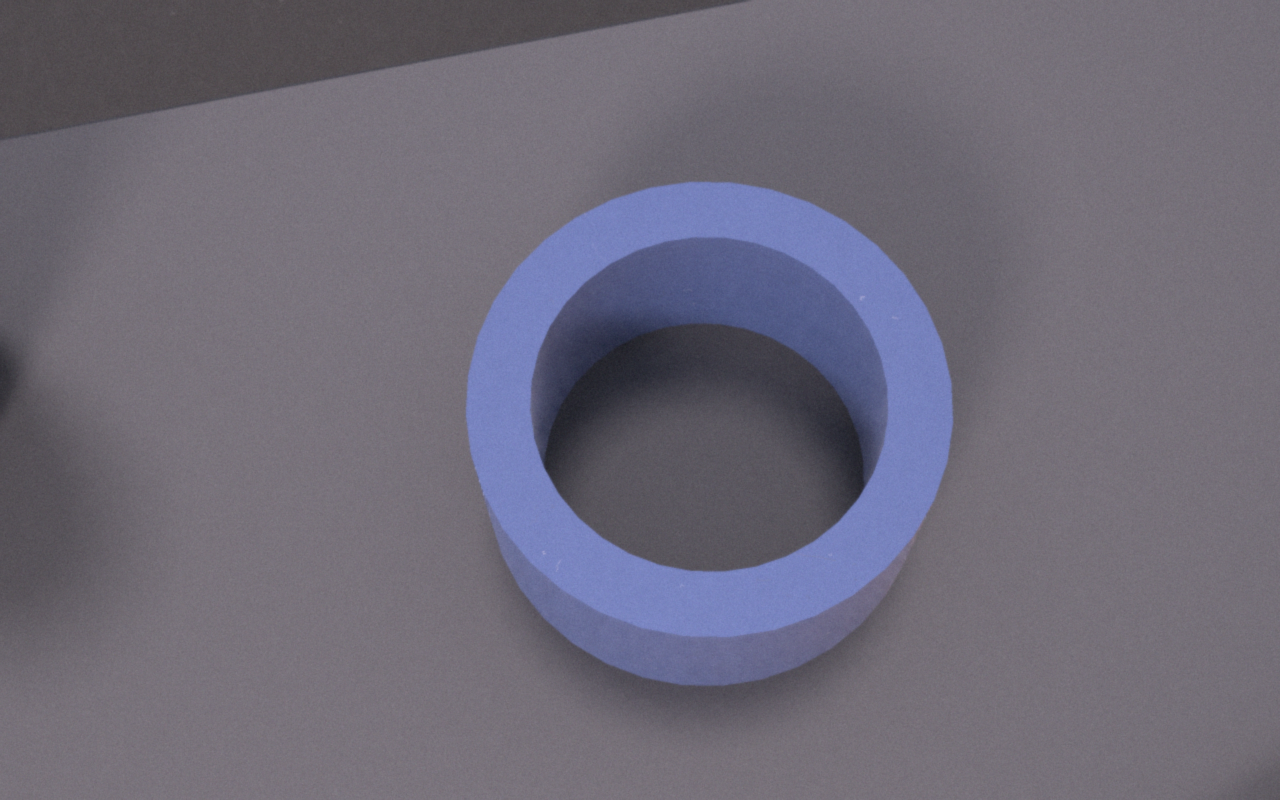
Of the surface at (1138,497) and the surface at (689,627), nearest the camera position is the surface at (689,627).
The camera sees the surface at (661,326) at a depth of 17.2 in.
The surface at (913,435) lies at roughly 14.8 in from the camera.
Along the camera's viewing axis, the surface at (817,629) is 14.9 in out.
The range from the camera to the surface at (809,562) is 14.4 in.
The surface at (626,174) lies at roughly 17.8 in from the camera.
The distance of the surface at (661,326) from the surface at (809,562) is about 3.6 in.
